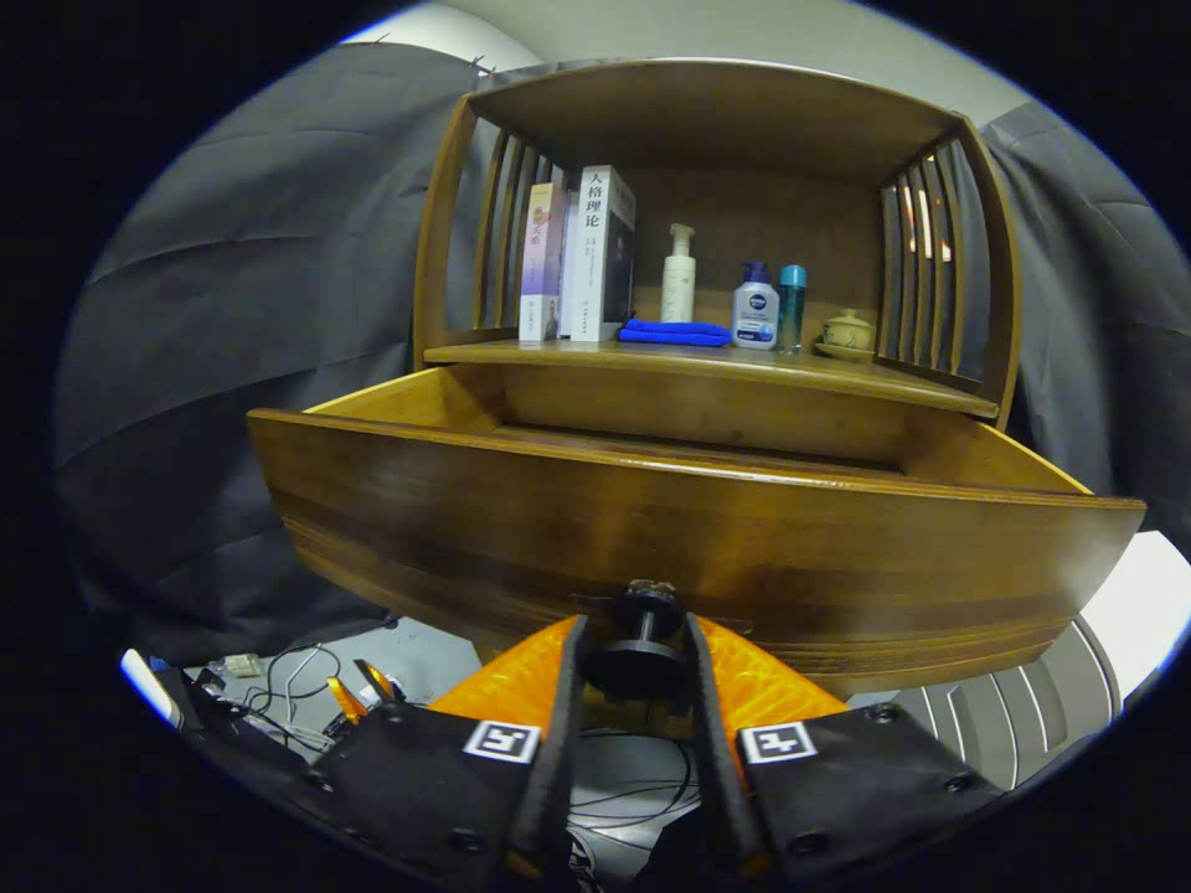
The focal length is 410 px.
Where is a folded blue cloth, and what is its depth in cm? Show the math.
Position in the image: (674, 333)
Opposite edges: (618, 331), (731, 335)
Apparent size = sqrt((731 - 618)^2 + (335 - 331)^2) = 113 px
Physical size ≈ 13.7 cm
Distance = focal length * physical size / apparent size = 410 * 13.7 / 113 = 49.7 cm
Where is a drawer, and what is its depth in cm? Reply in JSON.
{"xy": [699, 546], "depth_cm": 13.6}
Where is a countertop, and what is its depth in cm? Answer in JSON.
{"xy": [711, 362], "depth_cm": 29.4}
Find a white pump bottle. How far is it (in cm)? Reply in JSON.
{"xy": [680, 273], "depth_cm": 49.5}
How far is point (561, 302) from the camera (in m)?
0.47
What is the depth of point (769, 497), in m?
0.12
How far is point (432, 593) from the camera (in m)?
0.18
